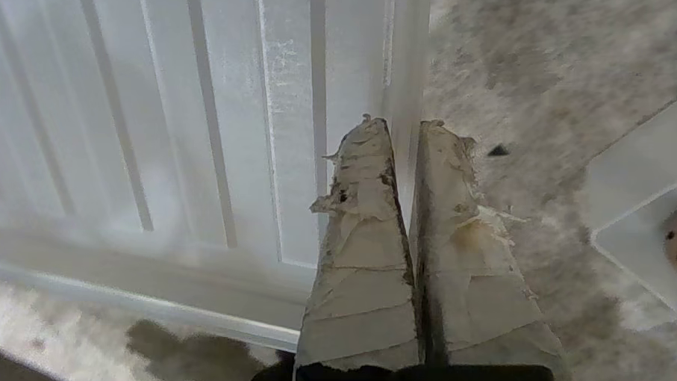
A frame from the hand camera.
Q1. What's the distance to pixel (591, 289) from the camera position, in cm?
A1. 42.9 centimeters.

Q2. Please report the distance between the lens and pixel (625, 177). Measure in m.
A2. Pixel (625, 177) sits about 0.302 meters away.

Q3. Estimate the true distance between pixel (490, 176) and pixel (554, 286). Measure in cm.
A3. That's roughly 13.9 centimeters.

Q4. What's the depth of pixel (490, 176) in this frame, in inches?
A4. Roughly 14.8 inches from the viewpoint.

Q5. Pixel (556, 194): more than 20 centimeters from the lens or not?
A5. yes

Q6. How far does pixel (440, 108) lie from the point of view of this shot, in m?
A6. The camera is 0.351 meters from pixel (440, 108).

